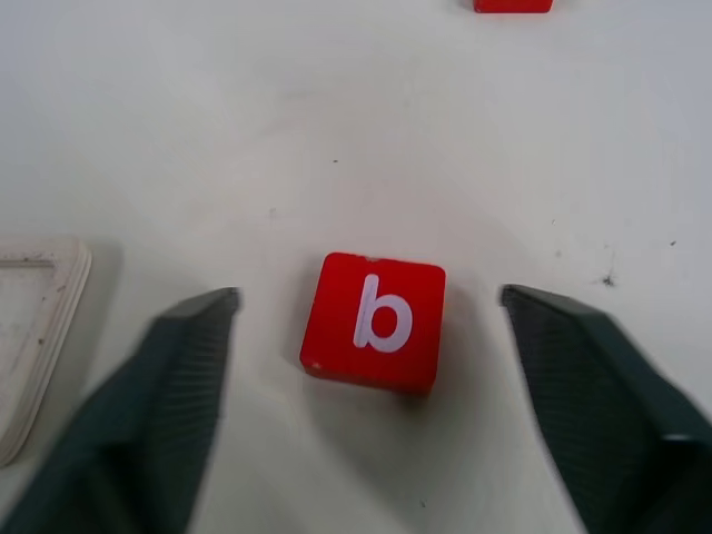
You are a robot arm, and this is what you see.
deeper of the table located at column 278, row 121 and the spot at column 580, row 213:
The table located at column 278, row 121.
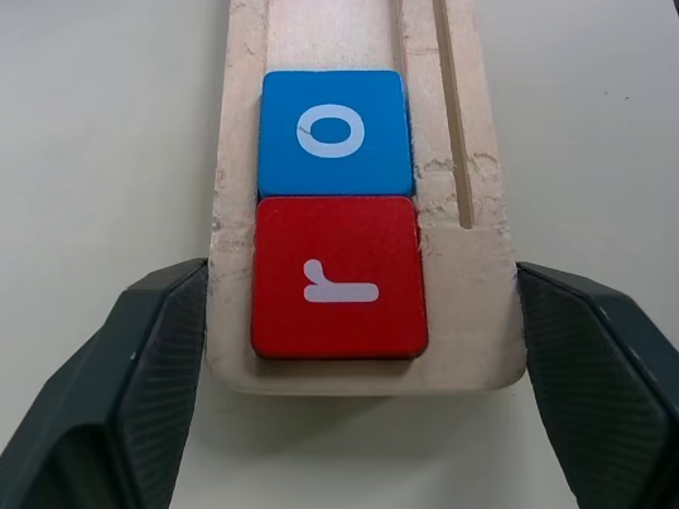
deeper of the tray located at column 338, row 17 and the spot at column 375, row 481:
The tray located at column 338, row 17.
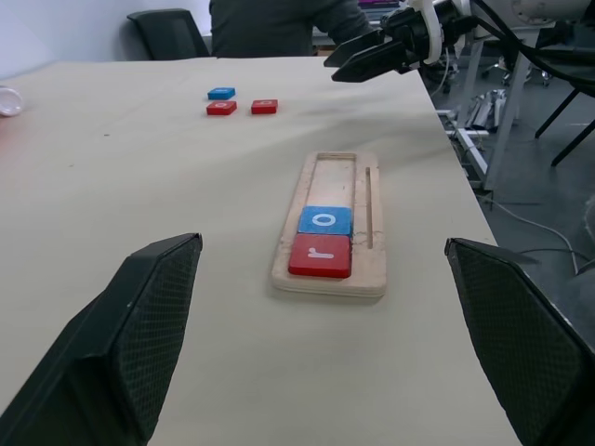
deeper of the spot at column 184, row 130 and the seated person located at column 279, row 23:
The seated person located at column 279, row 23.
